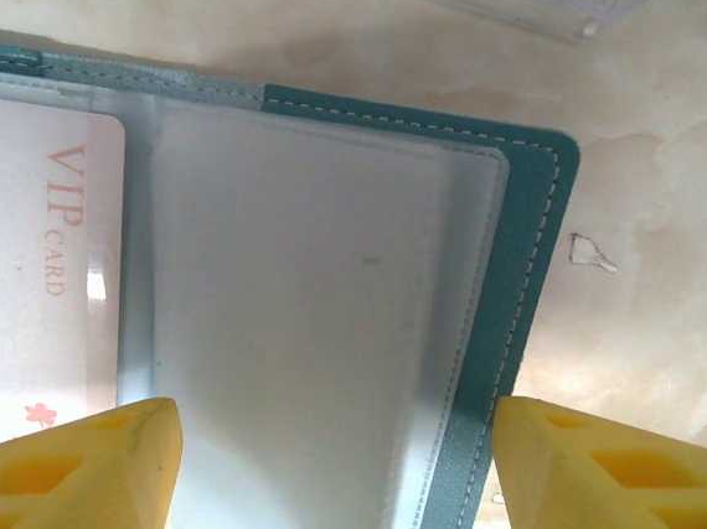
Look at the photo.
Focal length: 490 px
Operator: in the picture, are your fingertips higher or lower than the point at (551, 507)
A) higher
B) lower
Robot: A
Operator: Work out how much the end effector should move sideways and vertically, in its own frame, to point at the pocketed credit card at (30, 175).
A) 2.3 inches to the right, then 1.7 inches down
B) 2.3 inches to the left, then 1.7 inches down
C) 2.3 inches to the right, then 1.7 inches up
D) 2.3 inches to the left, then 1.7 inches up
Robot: D
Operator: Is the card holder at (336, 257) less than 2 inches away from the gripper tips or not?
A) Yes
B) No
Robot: A
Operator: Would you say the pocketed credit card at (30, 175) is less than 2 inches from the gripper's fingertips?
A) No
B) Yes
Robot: A
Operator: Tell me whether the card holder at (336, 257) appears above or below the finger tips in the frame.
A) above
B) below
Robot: A
